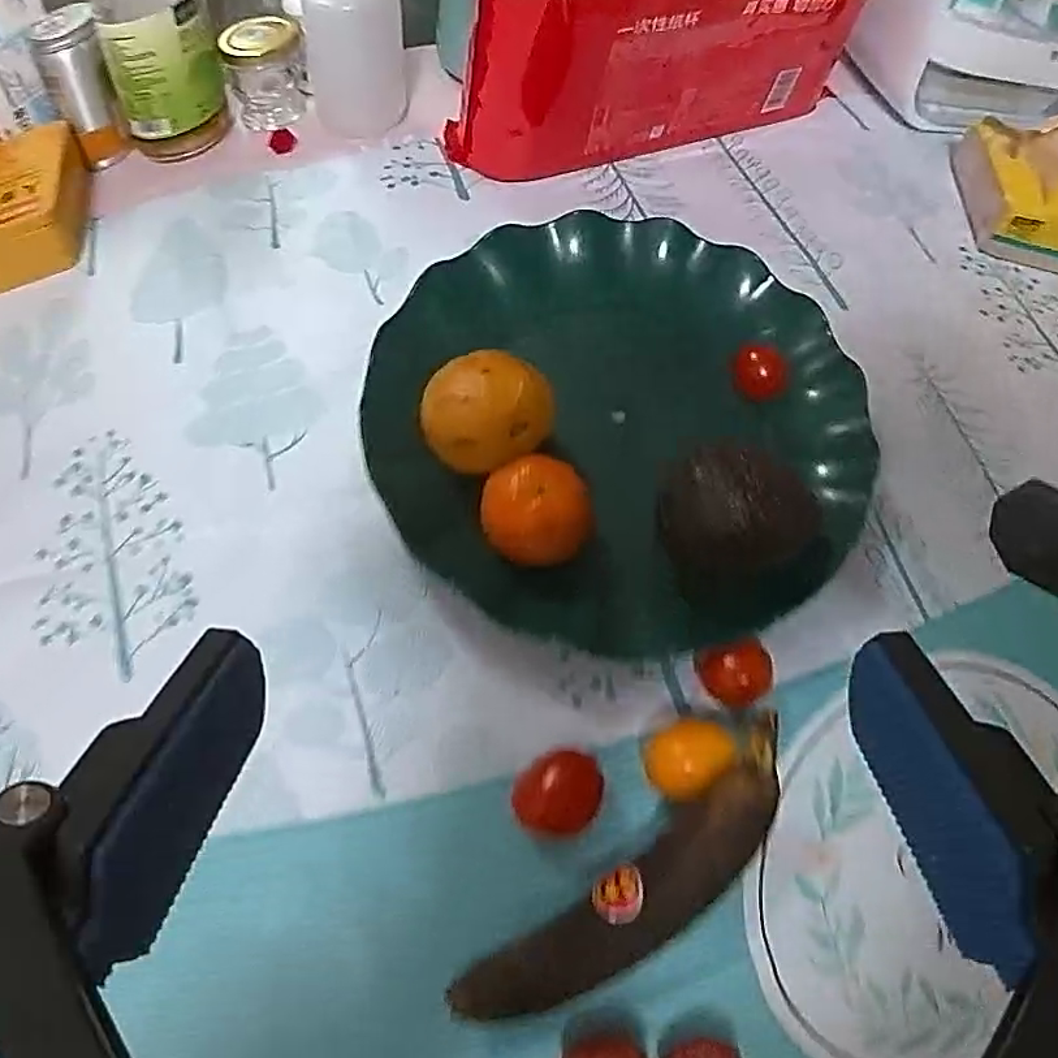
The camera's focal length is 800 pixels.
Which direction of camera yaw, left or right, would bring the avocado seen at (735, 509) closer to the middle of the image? right
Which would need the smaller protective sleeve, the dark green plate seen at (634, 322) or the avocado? the avocado
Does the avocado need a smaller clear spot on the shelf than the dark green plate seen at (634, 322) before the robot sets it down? yes
